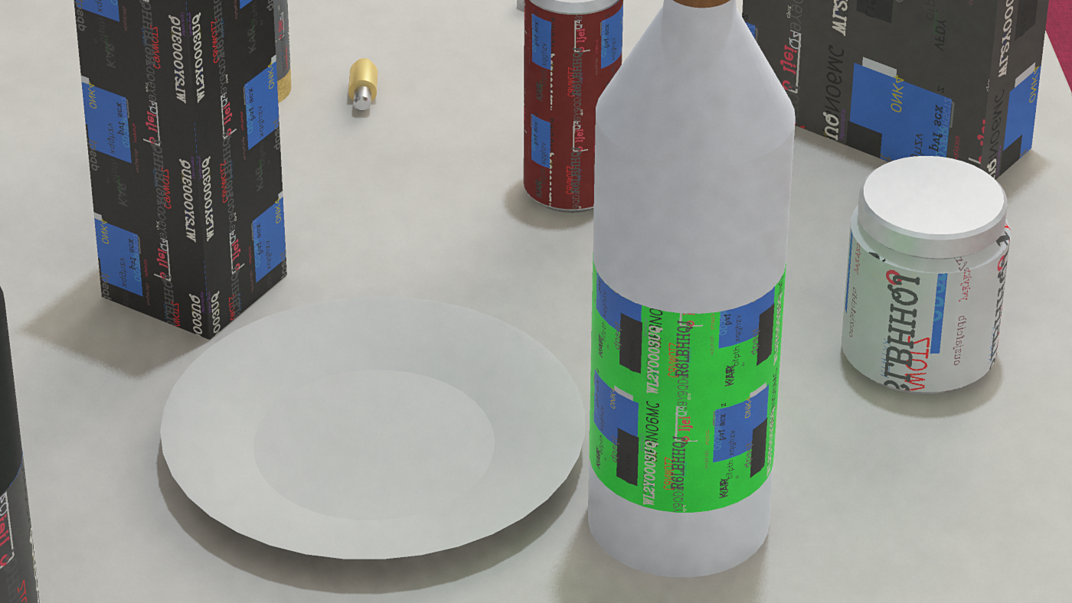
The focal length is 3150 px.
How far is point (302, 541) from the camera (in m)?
1.485
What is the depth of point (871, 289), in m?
1.577
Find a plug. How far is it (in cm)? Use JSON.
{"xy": [363, 83], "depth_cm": 181.7}
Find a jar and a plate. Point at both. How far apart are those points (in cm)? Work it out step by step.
Jar: at (926, 275), depth ≈ 155.5 cm
Plate: at (373, 428), depth ≈ 157.4 cm
Difference in the image plane ≈ 28.4 cm
Depth difference = 157.4 - 155.5 = 1.9 cm
Distance = sqrt(difference in the image plane^2 + depth difference^2) = sqrt(28.4^2 + 1.9^2) = 28.5 cm
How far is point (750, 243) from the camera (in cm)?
138.5
